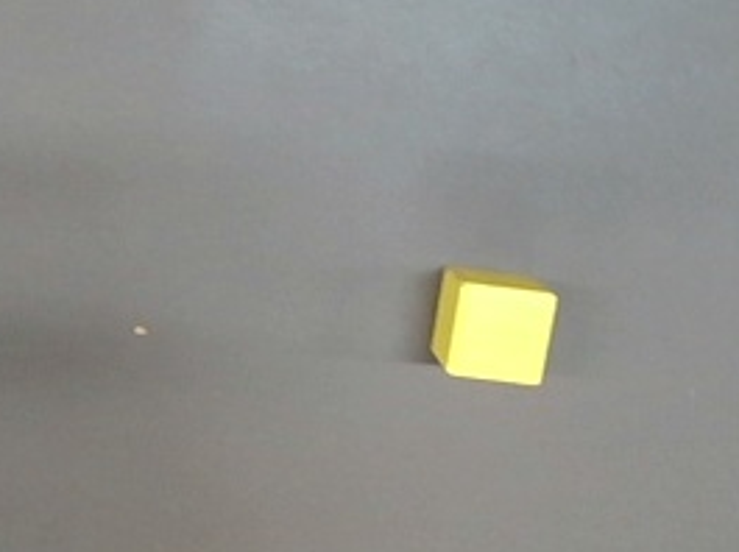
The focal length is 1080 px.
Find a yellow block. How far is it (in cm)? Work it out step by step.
Pixel: (492, 319)
Endpoints: (436, 317), (551, 336)
Size in pixels = √((551 − 436)² + (336 − 317)²) = 117 px
Actual size ≈ 5.9 cm
Depth = focal length × actual size ÷ size in pixels = 1080 × 5.9 ÷ 117 = 54.5 cm
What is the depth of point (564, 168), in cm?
57.6
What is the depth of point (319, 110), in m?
0.569
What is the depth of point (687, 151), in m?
0.573
